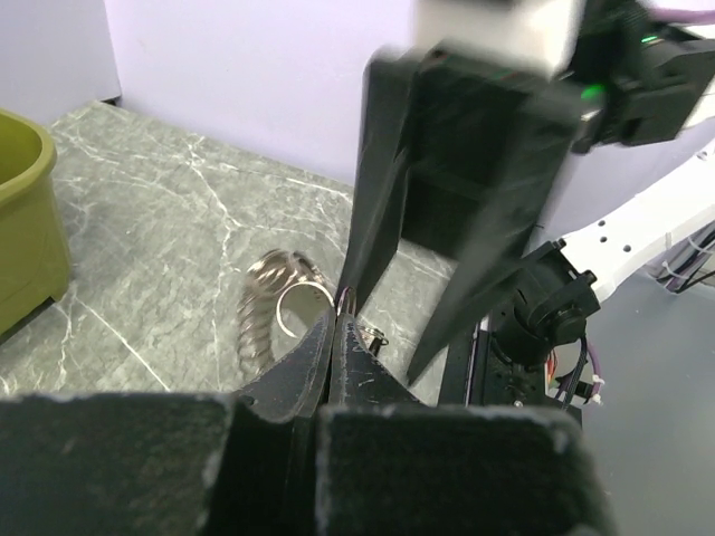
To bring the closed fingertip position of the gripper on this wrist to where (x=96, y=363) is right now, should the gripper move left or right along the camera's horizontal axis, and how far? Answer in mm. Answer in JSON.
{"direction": "left", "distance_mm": 251}

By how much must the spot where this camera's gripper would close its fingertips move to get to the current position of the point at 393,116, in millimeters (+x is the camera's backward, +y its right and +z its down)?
(-18, 20, -77)

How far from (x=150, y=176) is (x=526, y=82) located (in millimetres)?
624

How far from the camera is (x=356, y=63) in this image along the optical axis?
64.9cm

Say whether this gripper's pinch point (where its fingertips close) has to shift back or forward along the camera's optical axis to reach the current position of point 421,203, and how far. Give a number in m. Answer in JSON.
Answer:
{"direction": "forward", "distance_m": 0.055}

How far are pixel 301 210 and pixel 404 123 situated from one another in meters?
0.505

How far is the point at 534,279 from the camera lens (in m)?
0.437

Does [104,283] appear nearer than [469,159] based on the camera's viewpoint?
No

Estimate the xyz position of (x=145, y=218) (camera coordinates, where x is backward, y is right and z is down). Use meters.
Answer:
(-0.587, -0.284, -0.071)

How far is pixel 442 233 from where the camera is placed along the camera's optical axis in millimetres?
210

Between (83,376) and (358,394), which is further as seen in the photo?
(83,376)

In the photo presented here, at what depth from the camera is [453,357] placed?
51.7 centimetres

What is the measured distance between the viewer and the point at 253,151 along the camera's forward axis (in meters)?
0.805

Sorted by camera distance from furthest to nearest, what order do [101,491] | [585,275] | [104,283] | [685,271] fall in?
[685,271] > [104,283] > [585,275] > [101,491]

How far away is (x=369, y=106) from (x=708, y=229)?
0.682m

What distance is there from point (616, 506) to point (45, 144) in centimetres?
63.1

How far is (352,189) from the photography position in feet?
2.379

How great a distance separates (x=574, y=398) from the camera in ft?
1.636

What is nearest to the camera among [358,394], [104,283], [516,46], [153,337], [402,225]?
[358,394]

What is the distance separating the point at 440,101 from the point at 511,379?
405mm

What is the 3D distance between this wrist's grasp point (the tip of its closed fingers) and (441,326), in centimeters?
4.4

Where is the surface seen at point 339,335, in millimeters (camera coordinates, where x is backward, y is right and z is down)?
(-120, -5, 18)

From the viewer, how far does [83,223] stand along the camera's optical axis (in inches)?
22.00

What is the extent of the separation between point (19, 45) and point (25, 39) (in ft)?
0.038

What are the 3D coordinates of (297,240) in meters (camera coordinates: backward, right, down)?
(-0.612, -0.081, -0.042)

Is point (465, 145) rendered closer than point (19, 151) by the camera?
Yes

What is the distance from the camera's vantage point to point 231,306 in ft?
1.673
